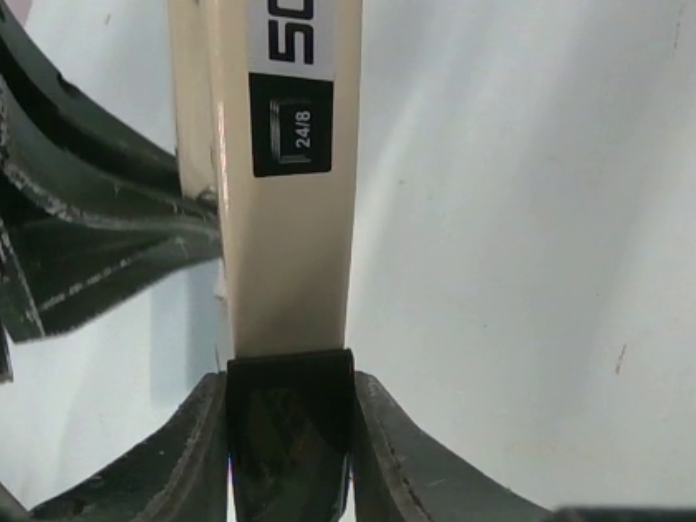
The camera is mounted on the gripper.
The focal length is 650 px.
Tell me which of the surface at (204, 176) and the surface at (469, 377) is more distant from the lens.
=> surface at (469, 377)
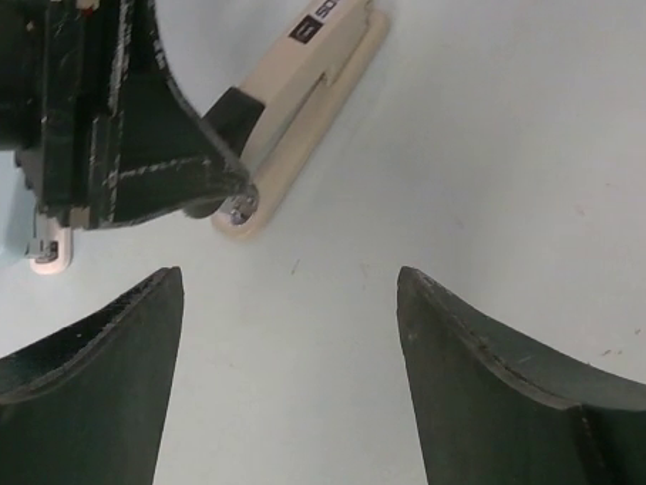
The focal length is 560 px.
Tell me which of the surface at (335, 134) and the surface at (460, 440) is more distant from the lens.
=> surface at (335, 134)
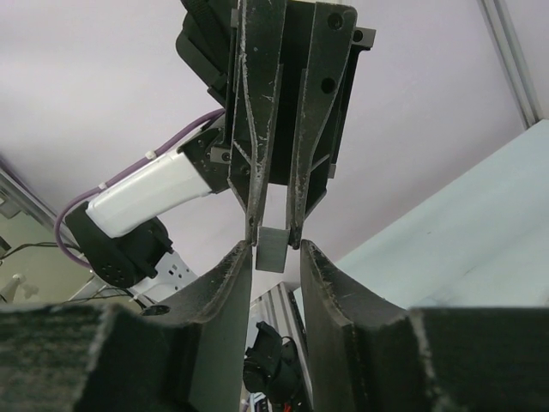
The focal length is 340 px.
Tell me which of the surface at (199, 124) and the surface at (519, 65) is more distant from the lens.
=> surface at (519, 65)
